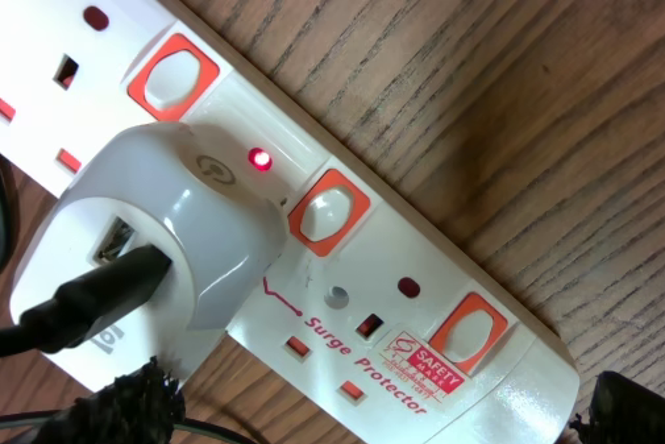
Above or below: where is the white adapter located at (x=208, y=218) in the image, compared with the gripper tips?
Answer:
In the image, the white adapter located at (x=208, y=218) is above the gripper tips.
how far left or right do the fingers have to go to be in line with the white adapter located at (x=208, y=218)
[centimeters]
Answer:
It's 3.6cm left.
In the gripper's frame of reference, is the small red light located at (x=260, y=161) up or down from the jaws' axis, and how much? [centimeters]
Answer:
The gripper should go 4.1cm up.
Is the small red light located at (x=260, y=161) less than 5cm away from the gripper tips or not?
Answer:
no
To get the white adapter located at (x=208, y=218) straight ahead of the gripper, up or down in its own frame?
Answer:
Go up.
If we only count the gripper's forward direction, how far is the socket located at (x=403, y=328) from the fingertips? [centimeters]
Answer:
The socket located at (x=403, y=328): 3.0cm.
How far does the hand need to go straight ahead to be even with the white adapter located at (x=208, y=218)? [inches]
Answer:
0.3in or so.
